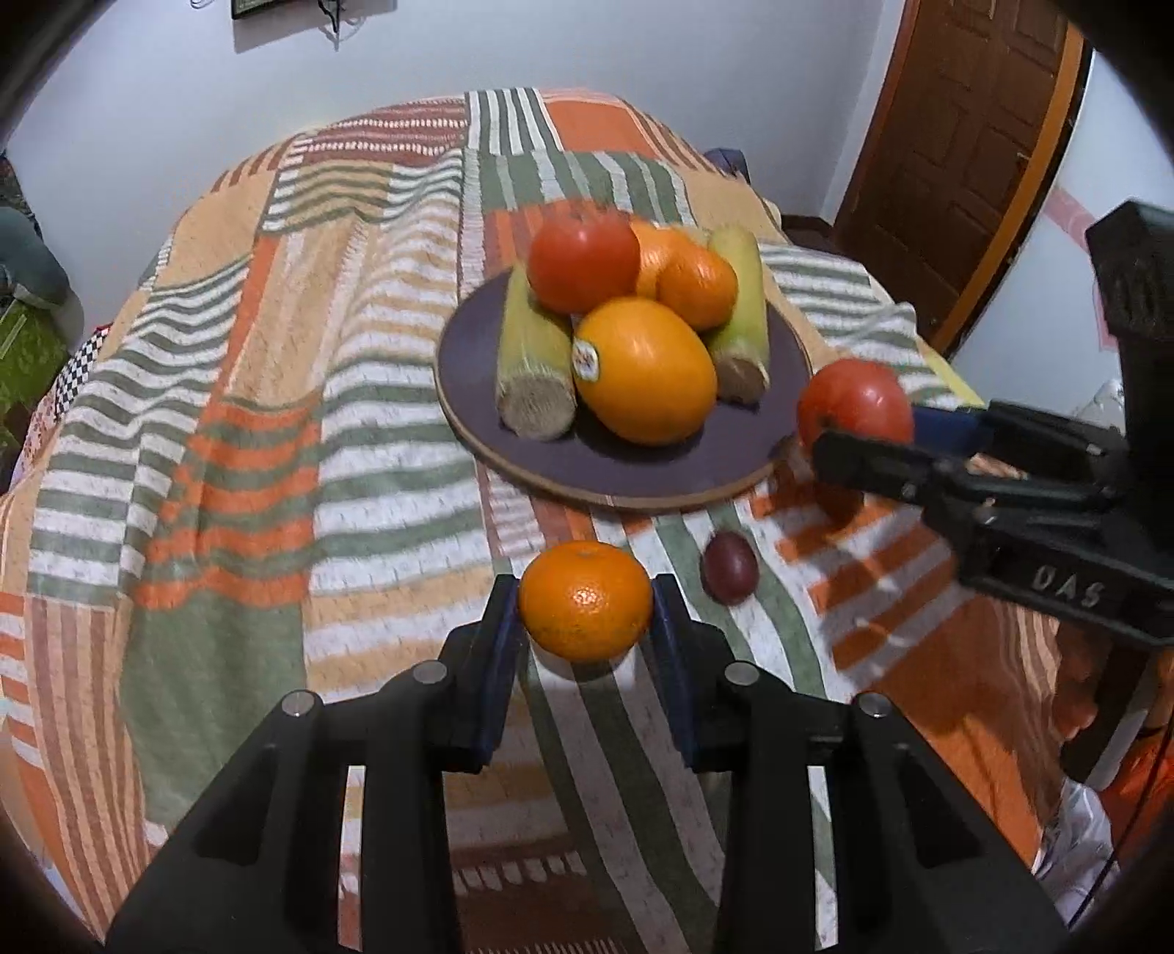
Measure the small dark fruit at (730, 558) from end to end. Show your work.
Physical span ≈ 2.7 cm
Edge pixels: (730, 530), (730, 605)
Span in the image = 605 - 530 = 75 px
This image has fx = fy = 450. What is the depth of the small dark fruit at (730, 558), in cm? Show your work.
Distance from the camera = focal length × physical span / span in the image = 450 × 2.7 / 75 = 16.2 cm
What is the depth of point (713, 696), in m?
0.074
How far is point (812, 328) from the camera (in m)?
0.262
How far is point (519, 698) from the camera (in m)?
0.131
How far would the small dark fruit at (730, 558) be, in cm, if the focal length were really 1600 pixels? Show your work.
Distance from the camera = focal length × physical span / span in the image = 1600 × 2.7 / 75 = 57.6 cm
